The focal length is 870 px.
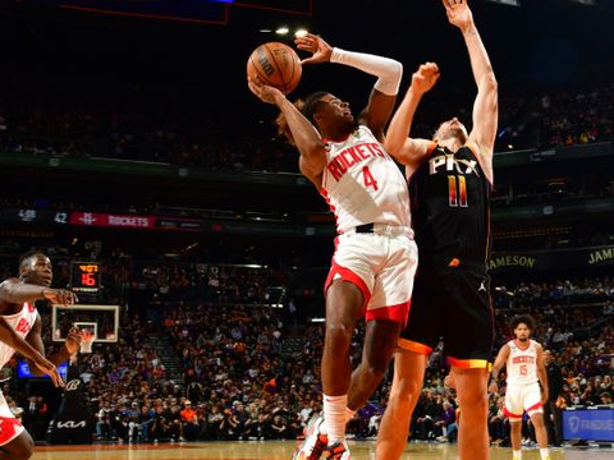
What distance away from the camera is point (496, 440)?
801 inches

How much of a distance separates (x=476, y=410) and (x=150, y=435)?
68.7 feet

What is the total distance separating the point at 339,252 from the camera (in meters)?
4.65

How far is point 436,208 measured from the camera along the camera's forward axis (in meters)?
4.97

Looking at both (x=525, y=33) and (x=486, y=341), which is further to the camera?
(x=525, y=33)

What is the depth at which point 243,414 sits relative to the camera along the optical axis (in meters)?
25.6

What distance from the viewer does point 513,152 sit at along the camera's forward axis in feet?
121

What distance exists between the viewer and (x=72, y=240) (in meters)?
39.0

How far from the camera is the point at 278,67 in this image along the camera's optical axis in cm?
493

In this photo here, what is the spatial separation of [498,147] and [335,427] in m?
35.5

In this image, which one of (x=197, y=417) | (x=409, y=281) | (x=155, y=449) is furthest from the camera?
(x=197, y=417)

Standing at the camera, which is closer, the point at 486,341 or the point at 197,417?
the point at 486,341

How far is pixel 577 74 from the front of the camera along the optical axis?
40.0m

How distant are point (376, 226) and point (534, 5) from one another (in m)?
31.9

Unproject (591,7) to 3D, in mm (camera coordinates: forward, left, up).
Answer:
(34207, -11347, 8919)

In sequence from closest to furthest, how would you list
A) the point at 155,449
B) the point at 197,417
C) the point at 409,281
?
1. the point at 409,281
2. the point at 155,449
3. the point at 197,417

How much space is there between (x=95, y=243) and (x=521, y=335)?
27292 millimetres

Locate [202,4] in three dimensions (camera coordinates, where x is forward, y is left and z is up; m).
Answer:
(28.32, 3.28, 7.17)

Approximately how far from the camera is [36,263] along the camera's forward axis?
6.65 meters

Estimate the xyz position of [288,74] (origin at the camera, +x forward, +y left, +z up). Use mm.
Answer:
(4962, 101, 874)

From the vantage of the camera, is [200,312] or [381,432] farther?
[200,312]

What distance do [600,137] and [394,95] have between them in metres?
33.7

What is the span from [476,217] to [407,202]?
43 cm
